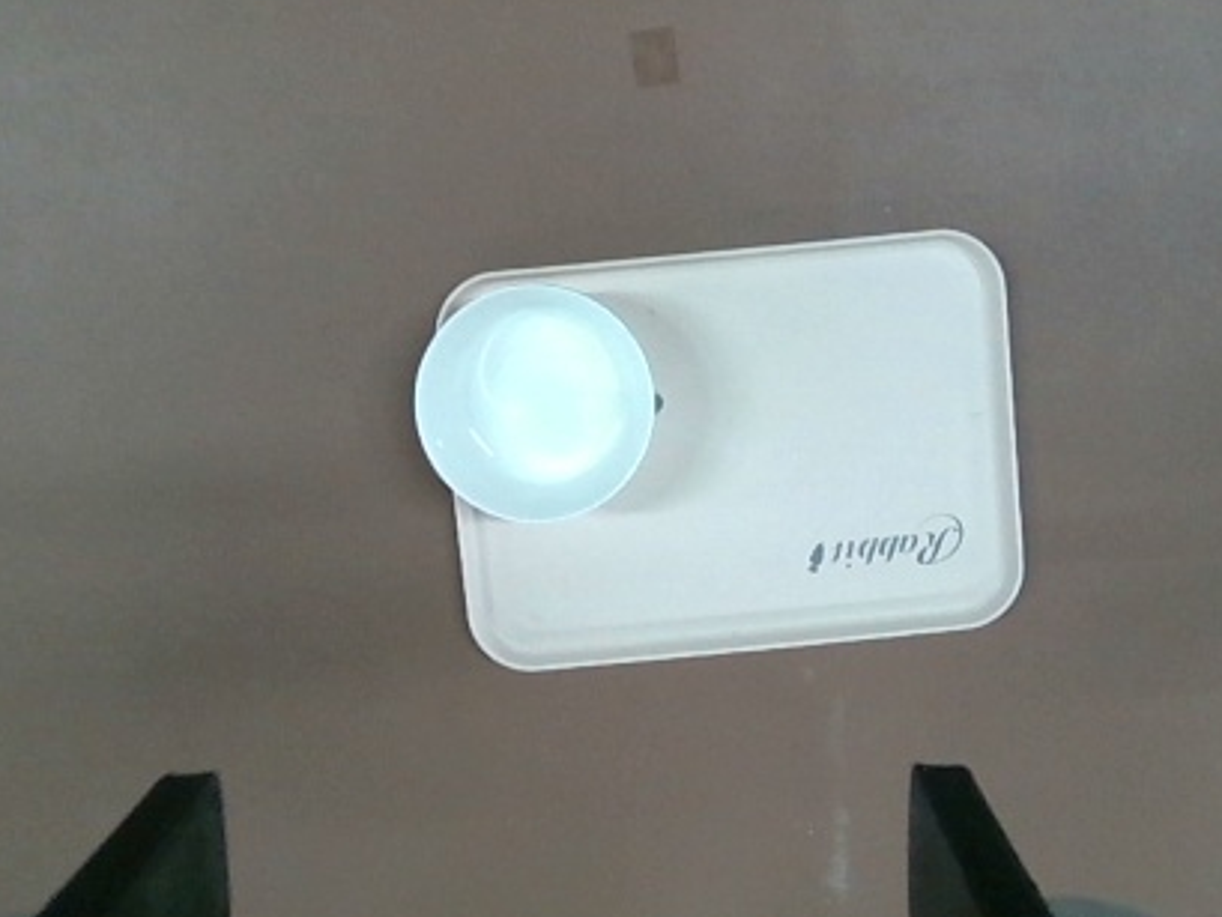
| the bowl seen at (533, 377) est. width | 12 cm |
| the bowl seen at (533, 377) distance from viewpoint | 61 cm |
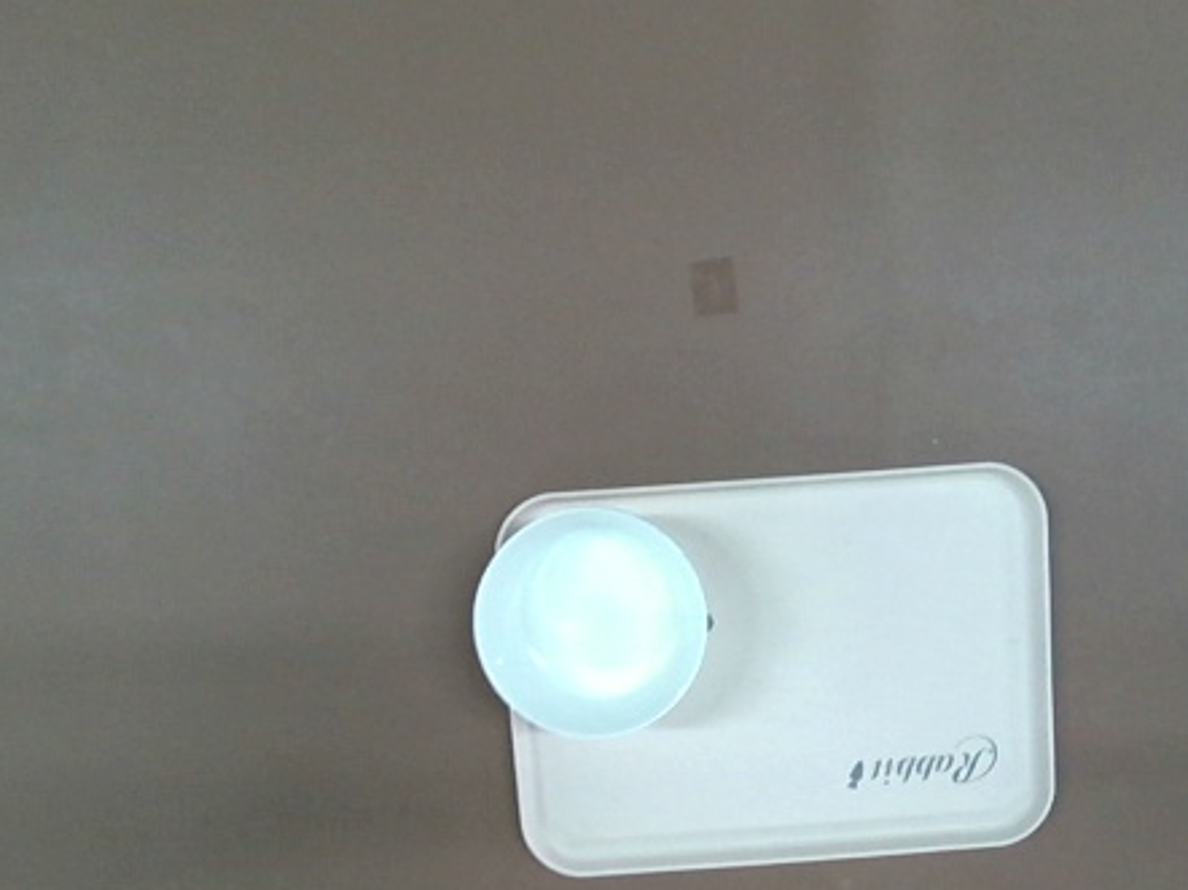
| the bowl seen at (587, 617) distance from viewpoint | 57 cm |
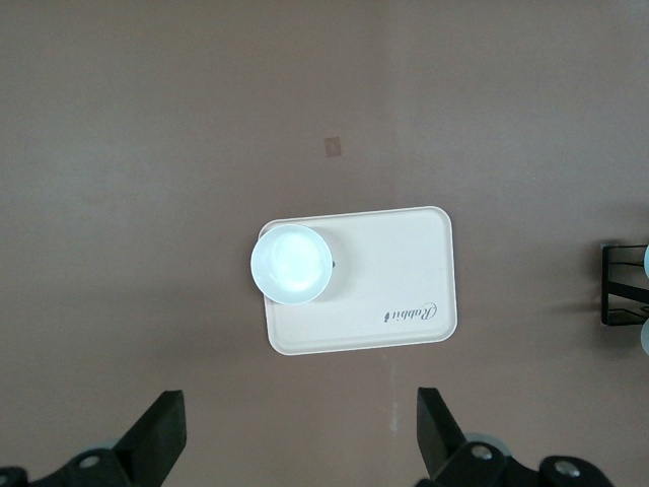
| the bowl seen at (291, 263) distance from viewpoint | 61 cm |
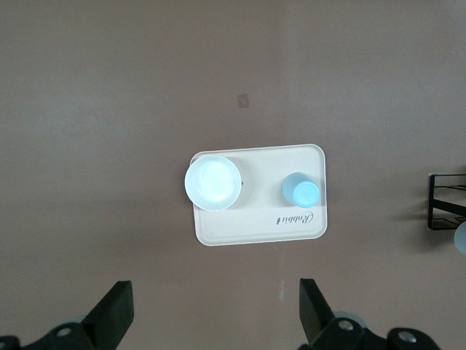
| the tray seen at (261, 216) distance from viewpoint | 66 cm |
